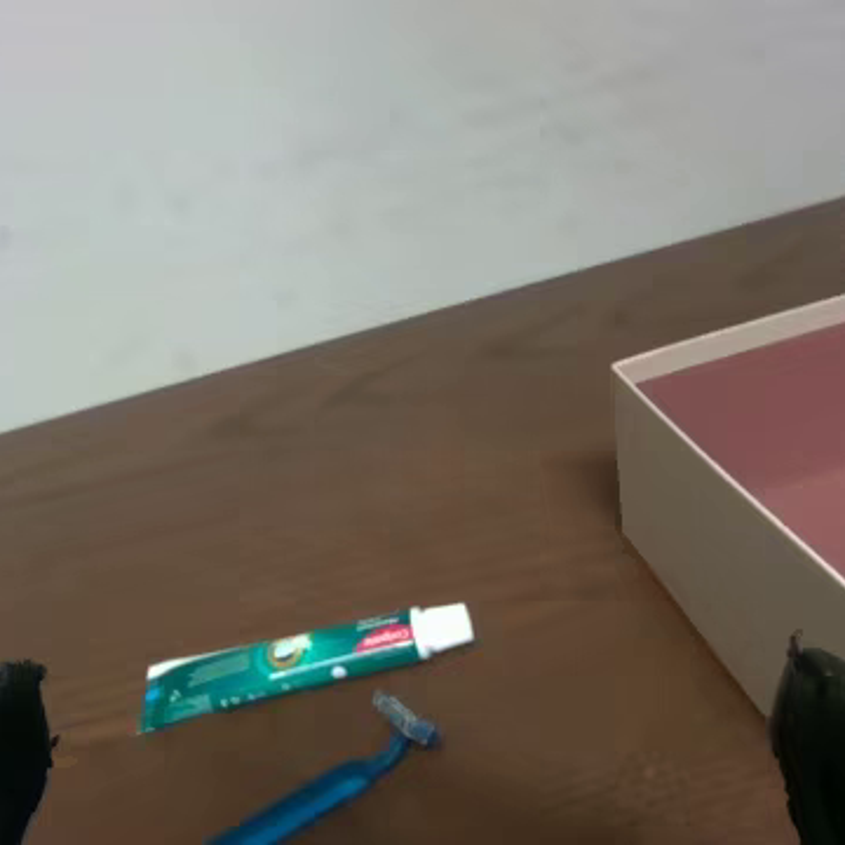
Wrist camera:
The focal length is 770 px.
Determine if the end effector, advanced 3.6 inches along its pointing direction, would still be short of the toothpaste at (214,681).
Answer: Yep.
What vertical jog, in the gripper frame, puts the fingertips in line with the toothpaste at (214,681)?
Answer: 6.6 inches down.
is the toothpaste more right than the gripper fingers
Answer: Nope.
